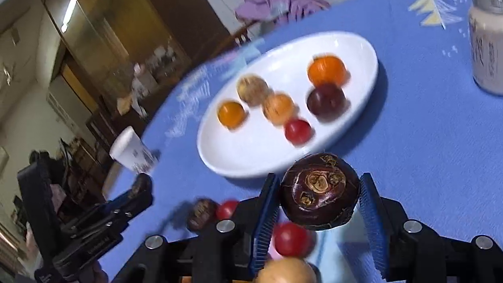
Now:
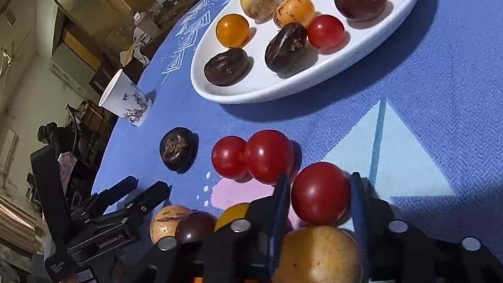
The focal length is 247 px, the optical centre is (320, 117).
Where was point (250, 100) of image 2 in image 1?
[246, 175]
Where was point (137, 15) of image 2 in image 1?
[137, 67]
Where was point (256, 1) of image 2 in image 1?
[250, 91]
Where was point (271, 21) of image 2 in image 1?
[260, 108]
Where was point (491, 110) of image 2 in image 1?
[410, 184]
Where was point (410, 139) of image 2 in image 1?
hidden
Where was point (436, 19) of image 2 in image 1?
[382, 112]
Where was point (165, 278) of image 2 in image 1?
on the gripper
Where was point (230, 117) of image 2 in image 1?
[230, 185]
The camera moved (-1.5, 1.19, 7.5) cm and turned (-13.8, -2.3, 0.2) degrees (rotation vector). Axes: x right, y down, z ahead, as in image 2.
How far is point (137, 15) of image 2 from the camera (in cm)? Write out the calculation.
Same point in image 1: (137, 67)
Lens distortion: too large to triangulate
Estimated depth ≈ 97.5 cm
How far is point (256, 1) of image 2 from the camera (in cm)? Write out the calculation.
Same point in image 1: (250, 91)
Lens distortion: too large to triangulate
Estimated depth ≈ 24.5 cm
